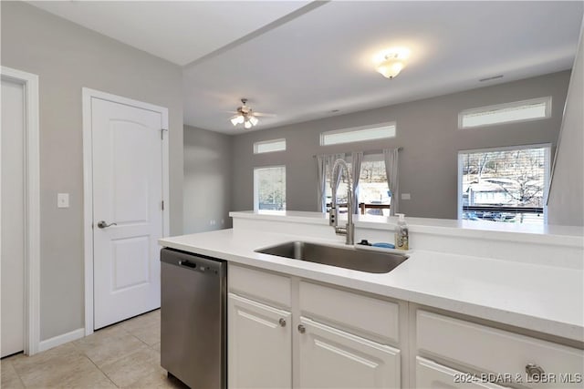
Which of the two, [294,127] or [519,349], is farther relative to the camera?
[294,127]

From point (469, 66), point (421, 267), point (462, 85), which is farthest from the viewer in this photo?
point (462, 85)

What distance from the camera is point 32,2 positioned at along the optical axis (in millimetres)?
1980

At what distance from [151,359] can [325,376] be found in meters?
1.52

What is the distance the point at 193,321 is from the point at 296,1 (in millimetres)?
2389

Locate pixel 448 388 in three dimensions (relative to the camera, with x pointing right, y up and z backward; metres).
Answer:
(0.48, -0.60, -0.81)

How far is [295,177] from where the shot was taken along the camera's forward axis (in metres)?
6.52

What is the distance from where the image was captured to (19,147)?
1999mm

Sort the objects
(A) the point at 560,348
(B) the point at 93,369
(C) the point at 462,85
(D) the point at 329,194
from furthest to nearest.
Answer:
(D) the point at 329,194 > (C) the point at 462,85 > (B) the point at 93,369 > (A) the point at 560,348

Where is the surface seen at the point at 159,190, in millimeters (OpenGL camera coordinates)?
(-1400, 38, -2785)

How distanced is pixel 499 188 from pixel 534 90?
1531mm

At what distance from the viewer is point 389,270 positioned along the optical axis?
1.36 meters

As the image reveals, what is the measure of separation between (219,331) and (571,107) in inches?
111

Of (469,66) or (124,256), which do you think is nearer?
(124,256)

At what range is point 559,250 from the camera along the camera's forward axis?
3.47 ft

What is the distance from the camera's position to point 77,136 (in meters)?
2.21

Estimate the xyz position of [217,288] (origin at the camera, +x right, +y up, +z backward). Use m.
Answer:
(-0.38, -0.49, -1.37)

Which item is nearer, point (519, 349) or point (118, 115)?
point (519, 349)

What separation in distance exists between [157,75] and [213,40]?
2.43ft

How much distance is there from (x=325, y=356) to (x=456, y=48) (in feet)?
11.8

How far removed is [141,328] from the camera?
237cm

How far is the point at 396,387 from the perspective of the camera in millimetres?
895

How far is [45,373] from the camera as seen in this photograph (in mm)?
1769
